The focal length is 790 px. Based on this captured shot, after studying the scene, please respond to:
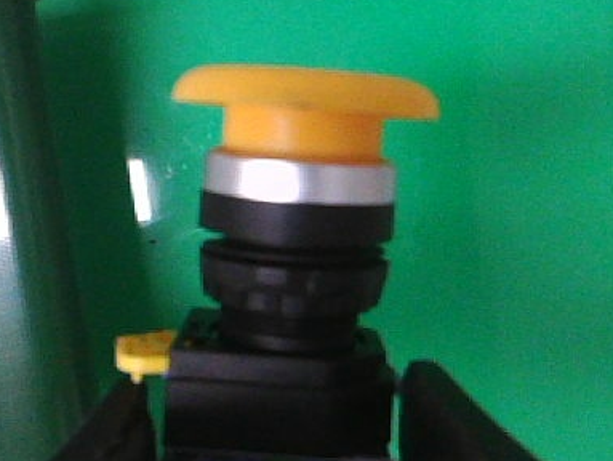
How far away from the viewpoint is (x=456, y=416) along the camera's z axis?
9.6 centimetres

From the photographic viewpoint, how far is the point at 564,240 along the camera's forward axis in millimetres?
254

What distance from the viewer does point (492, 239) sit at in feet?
0.83

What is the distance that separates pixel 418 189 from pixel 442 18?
0.178 feet

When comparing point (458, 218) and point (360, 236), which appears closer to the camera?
point (360, 236)

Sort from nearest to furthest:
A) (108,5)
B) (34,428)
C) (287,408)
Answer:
(287,408)
(34,428)
(108,5)

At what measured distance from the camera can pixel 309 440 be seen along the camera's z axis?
0.11 m

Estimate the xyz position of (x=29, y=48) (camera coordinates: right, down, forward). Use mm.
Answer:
(-66, -44, 186)

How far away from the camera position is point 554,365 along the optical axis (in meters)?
0.26

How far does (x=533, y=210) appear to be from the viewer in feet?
0.83

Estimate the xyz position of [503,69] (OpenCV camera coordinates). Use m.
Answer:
(0.062, -0.051, 0.251)

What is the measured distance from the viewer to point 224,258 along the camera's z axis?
0.350ft

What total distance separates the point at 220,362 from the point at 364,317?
150 millimetres

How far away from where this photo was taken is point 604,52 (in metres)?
0.25

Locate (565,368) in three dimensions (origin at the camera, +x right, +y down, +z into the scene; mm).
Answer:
(82, 44, 256)

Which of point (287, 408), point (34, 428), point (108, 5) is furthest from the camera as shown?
point (108, 5)

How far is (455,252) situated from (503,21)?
0.07 meters

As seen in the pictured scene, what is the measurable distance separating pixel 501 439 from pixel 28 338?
127mm

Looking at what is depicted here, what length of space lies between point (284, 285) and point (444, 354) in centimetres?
16.0

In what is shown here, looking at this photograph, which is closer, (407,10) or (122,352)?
(122,352)

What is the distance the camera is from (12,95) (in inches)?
7.16

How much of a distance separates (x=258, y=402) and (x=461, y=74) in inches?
6.74

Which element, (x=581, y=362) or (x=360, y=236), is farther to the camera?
(x=581, y=362)
